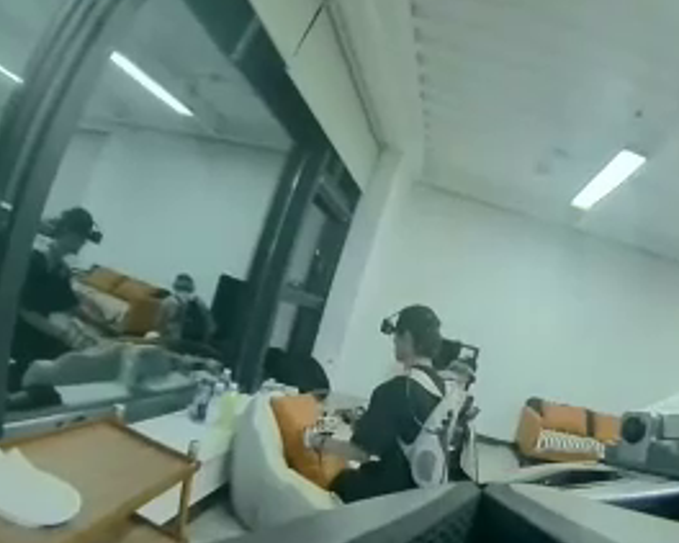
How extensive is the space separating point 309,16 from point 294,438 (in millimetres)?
2031

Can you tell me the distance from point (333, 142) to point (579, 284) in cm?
304.9

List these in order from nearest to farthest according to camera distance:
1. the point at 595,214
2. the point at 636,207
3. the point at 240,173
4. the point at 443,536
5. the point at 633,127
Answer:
the point at 443,536 < the point at 633,127 < the point at 636,207 < the point at 595,214 < the point at 240,173

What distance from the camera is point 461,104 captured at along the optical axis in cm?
288.6

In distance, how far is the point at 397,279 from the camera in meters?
4.17

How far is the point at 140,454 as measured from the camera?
0.82 m

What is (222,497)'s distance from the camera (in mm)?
1836

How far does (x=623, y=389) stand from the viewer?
3.35 meters

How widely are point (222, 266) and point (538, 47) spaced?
370.3 cm

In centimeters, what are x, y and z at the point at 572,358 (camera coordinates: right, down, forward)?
(245.2, 94.4, 356.5)

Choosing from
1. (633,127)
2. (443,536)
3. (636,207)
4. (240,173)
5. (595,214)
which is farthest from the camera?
(240,173)

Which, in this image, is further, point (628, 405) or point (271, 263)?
point (628, 405)

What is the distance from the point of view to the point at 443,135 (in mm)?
3447

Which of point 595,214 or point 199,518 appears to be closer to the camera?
point 199,518

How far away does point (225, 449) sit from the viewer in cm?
176.5

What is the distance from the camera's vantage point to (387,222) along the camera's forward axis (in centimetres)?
365.3

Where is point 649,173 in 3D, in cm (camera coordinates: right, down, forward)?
(247.0, -88.7, 247.8)

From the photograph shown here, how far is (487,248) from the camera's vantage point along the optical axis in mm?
4026

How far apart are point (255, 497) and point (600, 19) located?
2.88 meters

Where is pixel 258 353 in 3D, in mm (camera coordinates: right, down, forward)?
(-530, 518, 2549)

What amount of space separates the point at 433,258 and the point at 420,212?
555mm

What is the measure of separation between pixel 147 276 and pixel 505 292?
4.09 meters

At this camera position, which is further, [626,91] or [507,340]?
[507,340]
